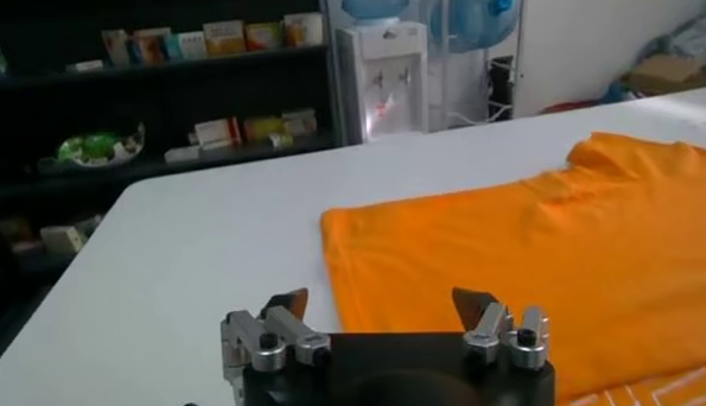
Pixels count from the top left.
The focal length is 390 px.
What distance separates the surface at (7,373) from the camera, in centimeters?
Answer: 29.3 centimeters
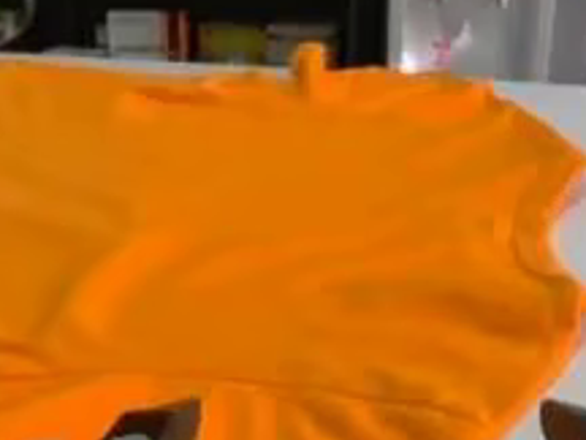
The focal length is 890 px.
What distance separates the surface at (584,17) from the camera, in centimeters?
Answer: 178.7 centimeters
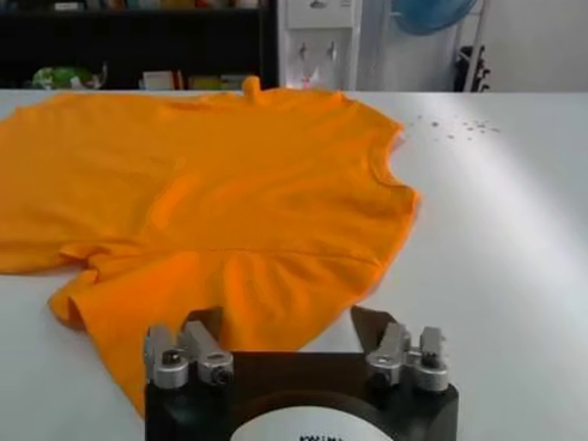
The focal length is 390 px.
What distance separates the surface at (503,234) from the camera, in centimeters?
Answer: 30.6 centimeters
